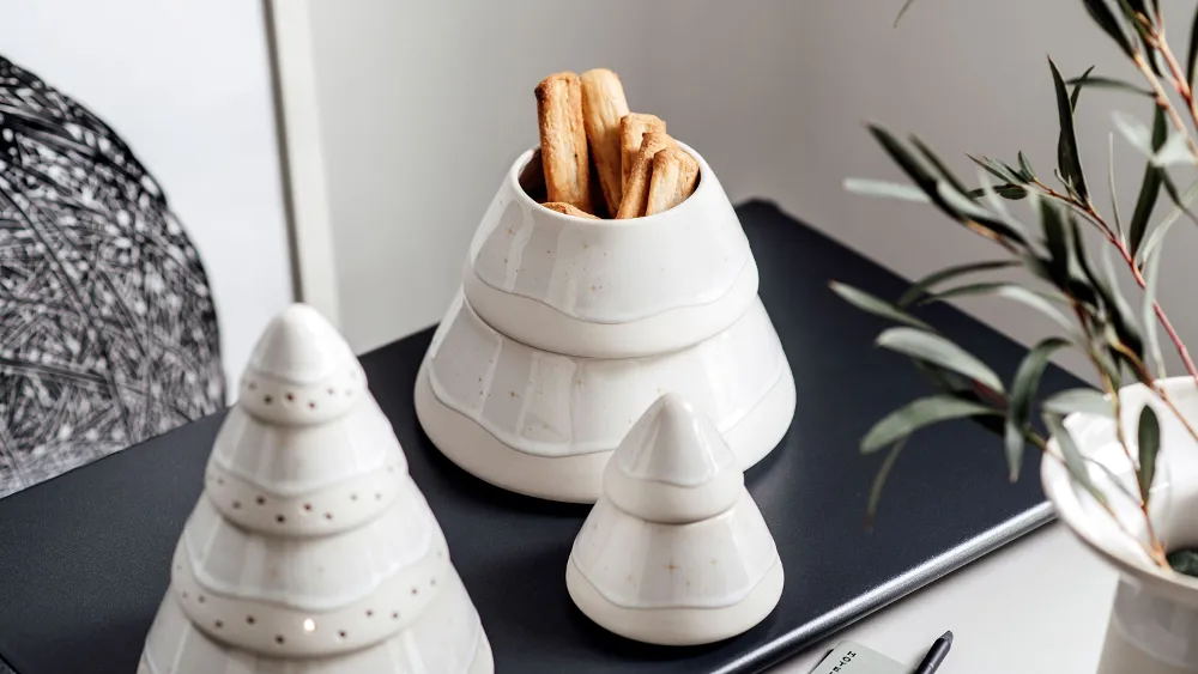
(1) gripper aperture needed for the small white ceramic tree at column 673, row 538?
Solution: I'd put it at 7.2 cm.
(2) How far into the scene is the biscuit stick at column 605, row 128, counting from the camera?
Solution: Approximately 85.6 cm.
(3) What's the straight distance from the biscuit stick at column 605, row 128 over to the small white ceramic tree at column 673, row 538?
Solution: They're about 19.2 cm apart.
